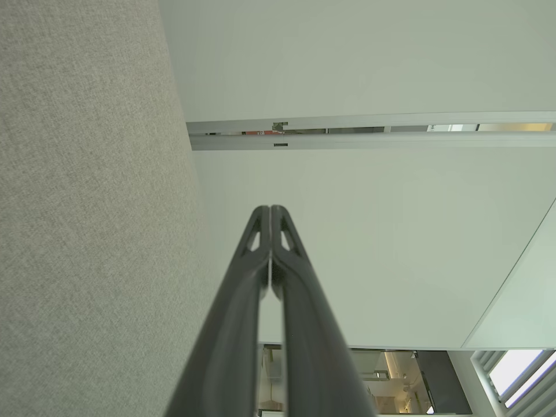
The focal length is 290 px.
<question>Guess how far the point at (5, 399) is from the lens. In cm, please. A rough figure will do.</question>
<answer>13</answer>
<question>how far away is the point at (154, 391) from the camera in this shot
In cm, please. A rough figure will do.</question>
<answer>28</answer>
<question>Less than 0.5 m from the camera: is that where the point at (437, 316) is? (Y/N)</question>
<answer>N.</answer>
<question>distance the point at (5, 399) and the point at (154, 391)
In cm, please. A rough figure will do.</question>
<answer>17</answer>
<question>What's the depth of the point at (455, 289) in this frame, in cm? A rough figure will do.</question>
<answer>103</answer>
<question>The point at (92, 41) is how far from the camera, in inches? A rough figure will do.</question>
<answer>7</answer>
